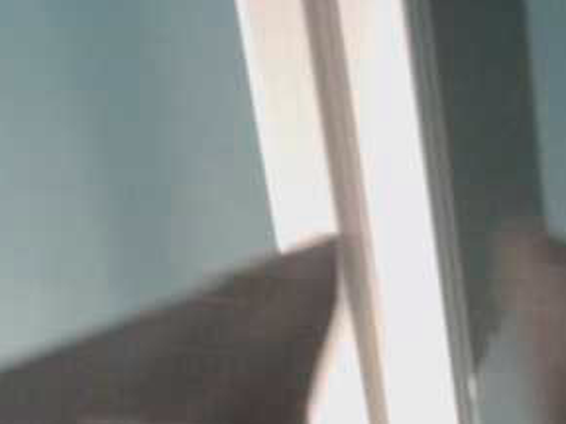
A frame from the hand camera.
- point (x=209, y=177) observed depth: 29.2 centimetres
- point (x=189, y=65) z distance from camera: 28.4 centimetres
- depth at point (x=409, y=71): 21.9 centimetres
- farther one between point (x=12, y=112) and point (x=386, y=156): point (x=12, y=112)
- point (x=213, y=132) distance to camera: 28.8 centimetres
